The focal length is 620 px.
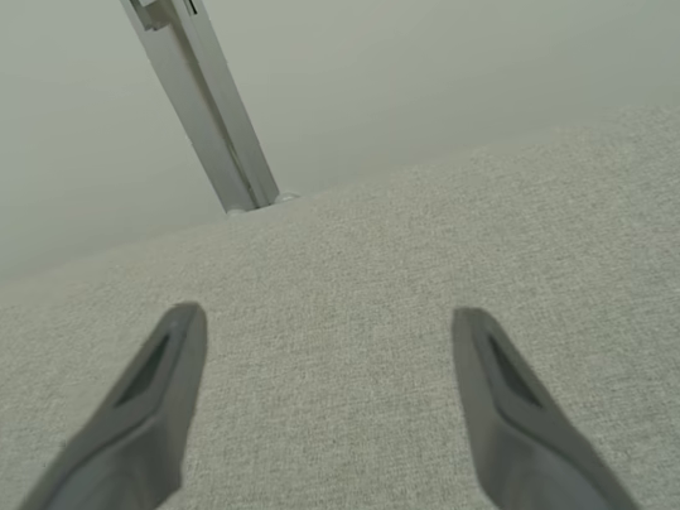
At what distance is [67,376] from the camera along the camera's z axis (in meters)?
0.333

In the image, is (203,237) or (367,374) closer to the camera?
(367,374)

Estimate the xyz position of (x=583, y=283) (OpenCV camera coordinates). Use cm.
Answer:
(10.7, 1.3, 28.0)

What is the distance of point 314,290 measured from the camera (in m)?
0.332

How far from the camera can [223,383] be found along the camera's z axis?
0.951ft

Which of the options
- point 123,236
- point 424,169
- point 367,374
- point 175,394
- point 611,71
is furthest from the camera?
point 123,236

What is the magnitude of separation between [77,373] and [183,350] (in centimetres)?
27.4

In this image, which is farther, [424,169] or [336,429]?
[424,169]

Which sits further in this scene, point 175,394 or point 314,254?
point 314,254

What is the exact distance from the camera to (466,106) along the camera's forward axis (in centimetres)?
70.9

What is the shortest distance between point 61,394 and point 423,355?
0.195 metres

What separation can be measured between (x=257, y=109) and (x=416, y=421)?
0.539 m

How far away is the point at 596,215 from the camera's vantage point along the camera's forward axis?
1.044ft

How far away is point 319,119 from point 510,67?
214 millimetres

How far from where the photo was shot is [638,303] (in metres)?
0.261

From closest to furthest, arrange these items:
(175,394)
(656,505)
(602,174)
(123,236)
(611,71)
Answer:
(175,394) < (656,505) < (602,174) < (611,71) < (123,236)

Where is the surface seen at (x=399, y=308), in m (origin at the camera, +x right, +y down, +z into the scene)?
(0.028, 0.026, 0.298)

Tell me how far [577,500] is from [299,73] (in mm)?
662

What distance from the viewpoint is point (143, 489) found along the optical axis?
0.254 ft

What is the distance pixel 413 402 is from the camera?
0.820 ft

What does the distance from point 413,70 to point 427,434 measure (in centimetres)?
52.7

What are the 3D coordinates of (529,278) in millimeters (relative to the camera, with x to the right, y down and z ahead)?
(87, 11, 292)

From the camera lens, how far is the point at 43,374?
13.51 inches
